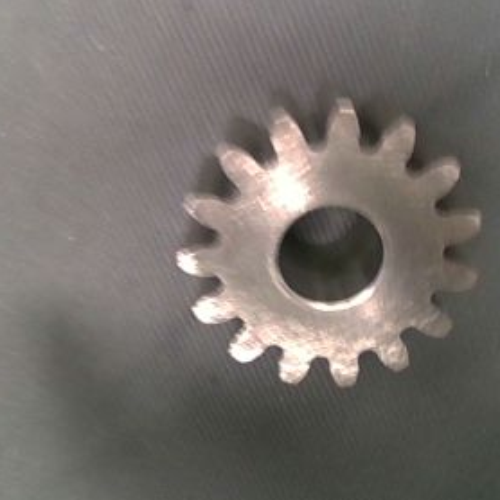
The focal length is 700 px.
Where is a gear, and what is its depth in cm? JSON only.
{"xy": [283, 268], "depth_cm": 11.0}
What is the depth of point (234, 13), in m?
0.11
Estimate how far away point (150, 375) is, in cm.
12.5
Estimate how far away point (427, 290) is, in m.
0.11
